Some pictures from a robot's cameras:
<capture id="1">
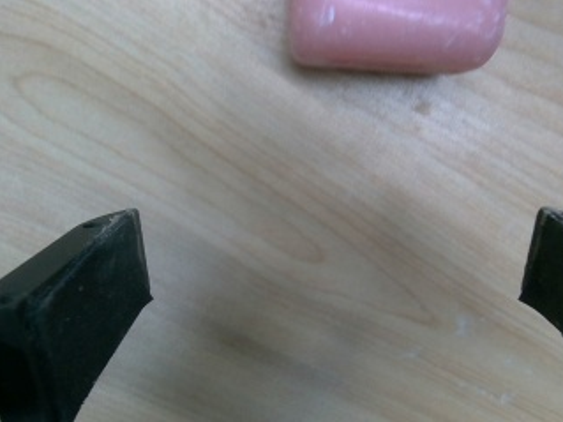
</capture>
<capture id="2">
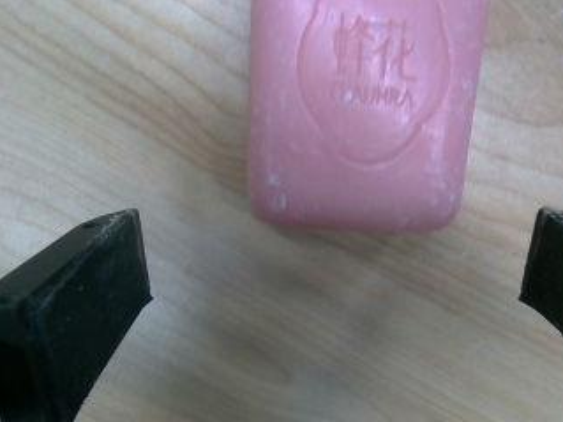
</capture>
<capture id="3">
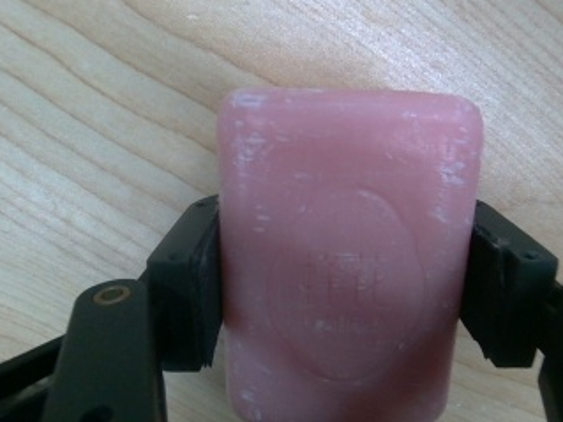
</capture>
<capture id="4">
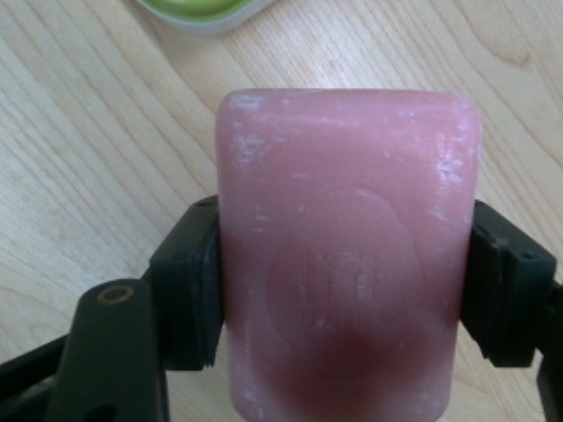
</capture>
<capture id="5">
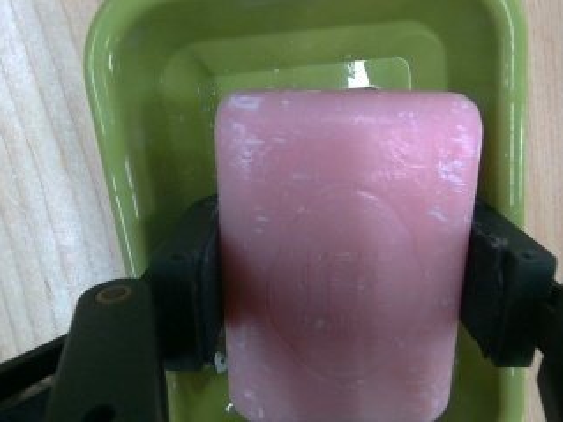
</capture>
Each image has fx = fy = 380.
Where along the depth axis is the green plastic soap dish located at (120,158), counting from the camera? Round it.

about 3 inches

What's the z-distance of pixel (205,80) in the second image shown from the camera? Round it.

about 4 inches

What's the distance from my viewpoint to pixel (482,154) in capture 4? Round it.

about 6 inches

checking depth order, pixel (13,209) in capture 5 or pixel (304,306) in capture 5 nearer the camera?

pixel (304,306) in capture 5

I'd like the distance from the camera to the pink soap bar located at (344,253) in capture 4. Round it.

about 3 inches

